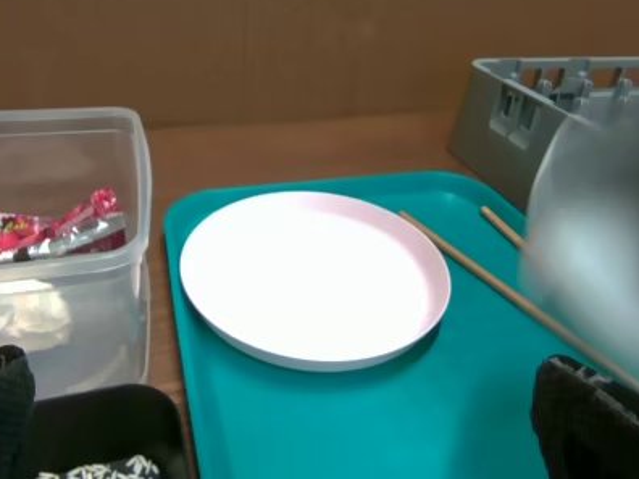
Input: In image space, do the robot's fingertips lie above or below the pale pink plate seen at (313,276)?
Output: below
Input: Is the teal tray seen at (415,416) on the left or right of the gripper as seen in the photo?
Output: right
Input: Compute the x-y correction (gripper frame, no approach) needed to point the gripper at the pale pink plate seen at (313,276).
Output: 2.0cm to the right, then 14.9cm down
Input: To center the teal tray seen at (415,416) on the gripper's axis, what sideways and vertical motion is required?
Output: 7.2cm to the right, then 16.6cm down
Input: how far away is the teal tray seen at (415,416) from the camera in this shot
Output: roughly 28.7cm
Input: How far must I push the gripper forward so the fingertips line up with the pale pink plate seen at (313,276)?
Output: roughly 24.0cm
